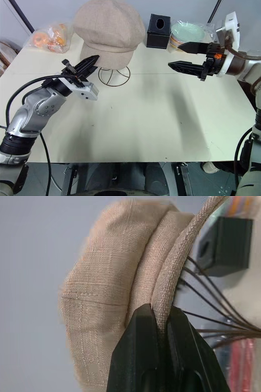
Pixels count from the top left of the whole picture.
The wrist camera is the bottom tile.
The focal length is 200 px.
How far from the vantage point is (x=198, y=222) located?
8.7 centimetres

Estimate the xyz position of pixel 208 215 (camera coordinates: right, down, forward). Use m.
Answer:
(0.035, -0.036, 0.088)

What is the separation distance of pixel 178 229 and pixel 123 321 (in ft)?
0.212

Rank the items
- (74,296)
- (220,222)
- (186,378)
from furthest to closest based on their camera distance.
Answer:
(220,222) → (74,296) → (186,378)

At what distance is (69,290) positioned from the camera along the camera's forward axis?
10.8 cm

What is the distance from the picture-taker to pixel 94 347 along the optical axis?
4.26 inches

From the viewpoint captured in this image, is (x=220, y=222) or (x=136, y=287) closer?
(x=136, y=287)

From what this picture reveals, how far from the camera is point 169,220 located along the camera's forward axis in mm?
123

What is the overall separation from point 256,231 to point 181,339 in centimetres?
47.9

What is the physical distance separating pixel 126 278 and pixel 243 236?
0.450 metres

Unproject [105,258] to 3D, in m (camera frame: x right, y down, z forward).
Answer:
(-0.014, -0.020, 0.113)

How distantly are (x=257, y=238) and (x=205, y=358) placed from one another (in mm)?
468

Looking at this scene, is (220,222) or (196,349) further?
(220,222)

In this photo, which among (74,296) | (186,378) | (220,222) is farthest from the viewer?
(220,222)

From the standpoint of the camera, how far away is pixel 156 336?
6.8 centimetres

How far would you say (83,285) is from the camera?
0.108 meters

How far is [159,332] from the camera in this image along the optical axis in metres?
0.076

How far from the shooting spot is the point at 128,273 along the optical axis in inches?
4.47

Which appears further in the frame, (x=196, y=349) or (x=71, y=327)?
(x=71, y=327)

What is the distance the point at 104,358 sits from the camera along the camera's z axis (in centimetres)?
10.7

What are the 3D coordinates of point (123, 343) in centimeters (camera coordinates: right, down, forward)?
(-0.2, 1.7, 6.9)

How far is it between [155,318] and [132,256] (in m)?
0.050

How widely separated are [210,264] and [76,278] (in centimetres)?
43.7
